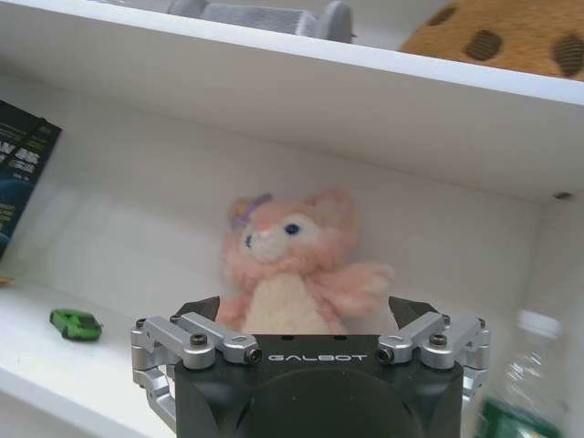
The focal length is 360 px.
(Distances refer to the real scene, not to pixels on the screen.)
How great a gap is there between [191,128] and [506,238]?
490 mm

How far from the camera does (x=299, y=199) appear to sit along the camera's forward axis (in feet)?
1.720

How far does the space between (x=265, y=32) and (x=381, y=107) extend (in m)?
0.127

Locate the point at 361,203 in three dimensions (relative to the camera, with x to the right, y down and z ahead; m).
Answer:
(0.105, -0.027, 0.508)

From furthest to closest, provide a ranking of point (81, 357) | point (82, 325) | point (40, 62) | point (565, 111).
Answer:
point (40, 62)
point (82, 325)
point (81, 357)
point (565, 111)

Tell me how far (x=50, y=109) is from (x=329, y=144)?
1.687 ft

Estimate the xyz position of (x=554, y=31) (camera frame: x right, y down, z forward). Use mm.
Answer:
(271, -194, 360)

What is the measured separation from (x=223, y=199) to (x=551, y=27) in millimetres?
444

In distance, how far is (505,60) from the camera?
373mm

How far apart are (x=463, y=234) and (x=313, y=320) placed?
245mm

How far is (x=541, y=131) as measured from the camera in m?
0.303

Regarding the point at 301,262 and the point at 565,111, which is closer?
the point at 565,111

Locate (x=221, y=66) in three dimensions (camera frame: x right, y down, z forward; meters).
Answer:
(-0.067, -0.158, 0.358)

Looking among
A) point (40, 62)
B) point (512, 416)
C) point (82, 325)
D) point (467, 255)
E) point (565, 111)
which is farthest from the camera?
point (40, 62)

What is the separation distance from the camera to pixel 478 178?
0.444m

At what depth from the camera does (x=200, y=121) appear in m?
0.559

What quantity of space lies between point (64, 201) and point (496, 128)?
0.635 metres

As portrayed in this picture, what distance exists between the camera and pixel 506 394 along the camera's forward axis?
326 millimetres

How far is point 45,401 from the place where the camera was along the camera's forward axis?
29.1 cm

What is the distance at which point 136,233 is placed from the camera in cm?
56.6

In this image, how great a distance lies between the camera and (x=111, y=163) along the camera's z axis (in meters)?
0.594

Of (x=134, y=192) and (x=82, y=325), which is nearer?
(x=82, y=325)

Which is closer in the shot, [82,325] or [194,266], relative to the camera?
[82,325]
